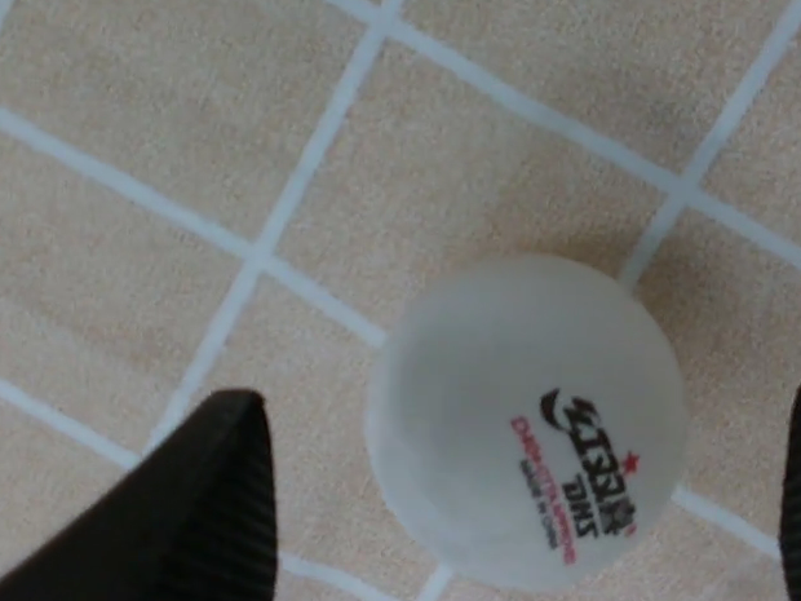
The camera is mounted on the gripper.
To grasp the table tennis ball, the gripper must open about 0.04 m.
